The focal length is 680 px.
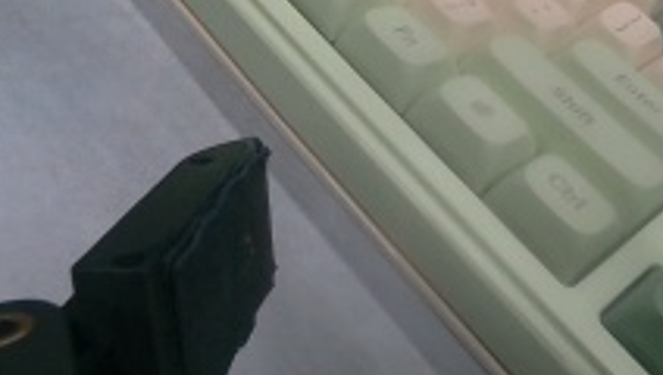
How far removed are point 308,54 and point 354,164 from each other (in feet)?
0.084

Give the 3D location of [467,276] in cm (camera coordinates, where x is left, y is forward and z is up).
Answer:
(-2.5, 12.1, -1.6)

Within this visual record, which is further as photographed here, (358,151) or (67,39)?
(67,39)

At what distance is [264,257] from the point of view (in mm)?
95

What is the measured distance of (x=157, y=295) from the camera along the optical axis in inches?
2.67

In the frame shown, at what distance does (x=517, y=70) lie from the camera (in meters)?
0.136

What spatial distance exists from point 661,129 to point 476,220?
0.048 m

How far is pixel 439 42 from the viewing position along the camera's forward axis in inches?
5.50

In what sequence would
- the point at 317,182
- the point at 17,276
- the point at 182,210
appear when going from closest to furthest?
1. the point at 182,210
2. the point at 17,276
3. the point at 317,182

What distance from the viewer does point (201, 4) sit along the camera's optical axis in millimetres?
159

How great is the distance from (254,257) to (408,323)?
0.164 ft

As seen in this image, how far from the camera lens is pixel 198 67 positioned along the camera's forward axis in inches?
6.36

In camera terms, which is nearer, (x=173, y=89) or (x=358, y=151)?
(x=358, y=151)

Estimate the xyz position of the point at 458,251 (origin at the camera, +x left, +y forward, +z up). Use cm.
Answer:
(-2.3, 12.1, -1.2)

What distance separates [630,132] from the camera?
0.135 metres

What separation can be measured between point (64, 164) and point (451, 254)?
0.076 metres

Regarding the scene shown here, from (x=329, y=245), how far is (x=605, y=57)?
7.5cm

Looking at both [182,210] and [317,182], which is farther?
[317,182]

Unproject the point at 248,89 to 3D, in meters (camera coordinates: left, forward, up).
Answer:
(0.018, 0.156, 0.022)

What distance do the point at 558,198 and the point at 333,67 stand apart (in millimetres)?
53

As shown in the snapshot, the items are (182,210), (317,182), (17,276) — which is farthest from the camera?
(317,182)

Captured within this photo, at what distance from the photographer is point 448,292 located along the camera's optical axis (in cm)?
12.6

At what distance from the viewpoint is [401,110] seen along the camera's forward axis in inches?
5.36
